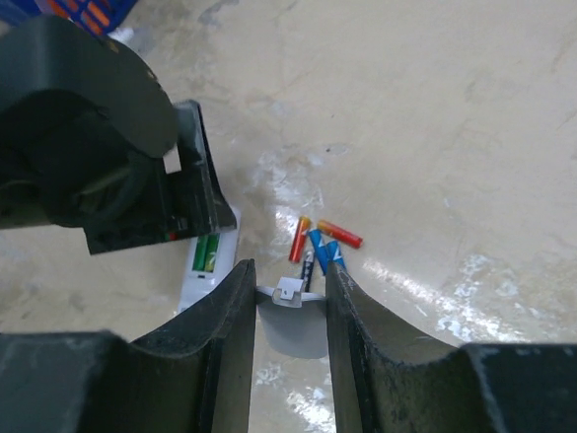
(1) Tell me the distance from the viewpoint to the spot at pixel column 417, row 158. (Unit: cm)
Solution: 36.4
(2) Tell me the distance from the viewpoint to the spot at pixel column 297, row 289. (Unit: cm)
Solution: 14.8
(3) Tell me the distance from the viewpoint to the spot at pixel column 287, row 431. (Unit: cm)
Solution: 32.1
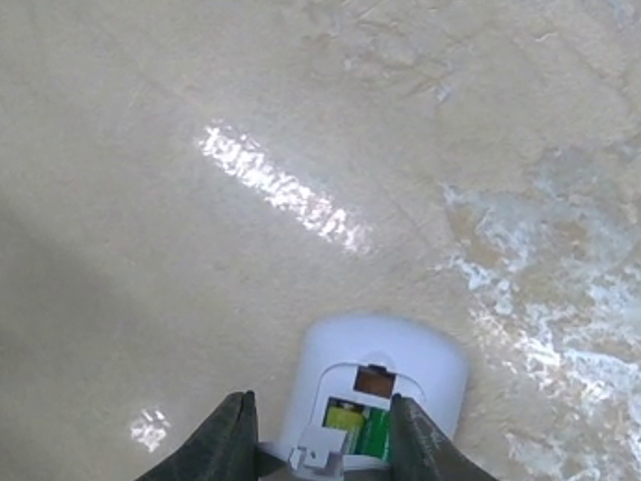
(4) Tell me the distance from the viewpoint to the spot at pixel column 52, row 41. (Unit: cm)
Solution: 24.9
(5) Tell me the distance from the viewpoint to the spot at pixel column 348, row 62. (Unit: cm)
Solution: 23.0
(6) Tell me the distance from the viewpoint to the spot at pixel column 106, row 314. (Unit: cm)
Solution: 22.4
